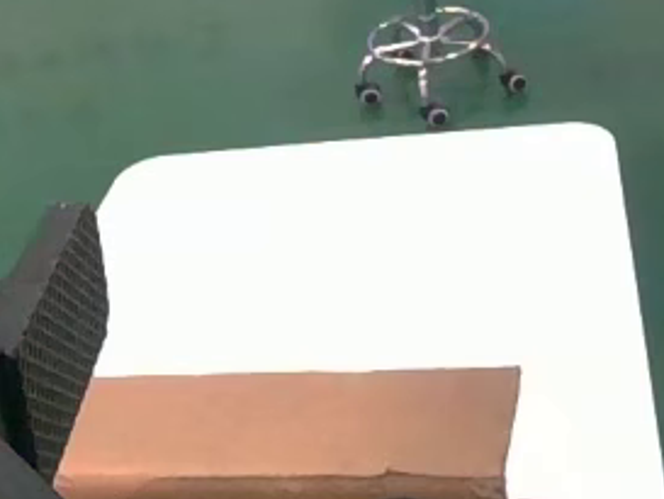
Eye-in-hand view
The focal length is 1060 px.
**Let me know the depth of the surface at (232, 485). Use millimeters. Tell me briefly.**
Measured from the camera, the surface at (232, 485) is 456mm away.

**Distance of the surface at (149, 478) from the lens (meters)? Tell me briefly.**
Looking through the camera, the surface at (149, 478) is about 0.463m away.

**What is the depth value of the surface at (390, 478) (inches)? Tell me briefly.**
From where the picture was taken, the surface at (390, 478) is about 17.5in away.

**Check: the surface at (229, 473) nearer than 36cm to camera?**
No

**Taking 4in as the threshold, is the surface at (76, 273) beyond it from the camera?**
Yes

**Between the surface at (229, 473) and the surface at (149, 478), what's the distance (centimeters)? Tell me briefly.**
As the crow flies, the surface at (229, 473) to the surface at (149, 478) is 3.5cm.

